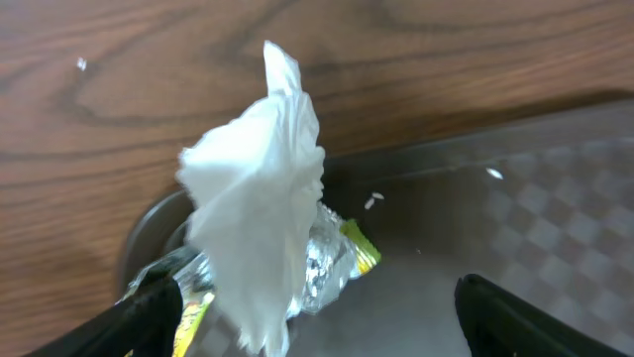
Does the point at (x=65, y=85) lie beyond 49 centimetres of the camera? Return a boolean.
False
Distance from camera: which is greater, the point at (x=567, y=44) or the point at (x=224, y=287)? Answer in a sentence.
Seen from the camera, of the point at (x=567, y=44) and the point at (x=224, y=287) the further one is the point at (x=567, y=44).
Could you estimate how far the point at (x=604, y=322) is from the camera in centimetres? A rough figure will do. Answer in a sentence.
The distance from the camera to the point at (x=604, y=322) is 14 centimetres.
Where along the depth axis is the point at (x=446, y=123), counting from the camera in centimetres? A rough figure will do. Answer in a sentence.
The point at (x=446, y=123) appears at a camera distance of 17 centimetres.
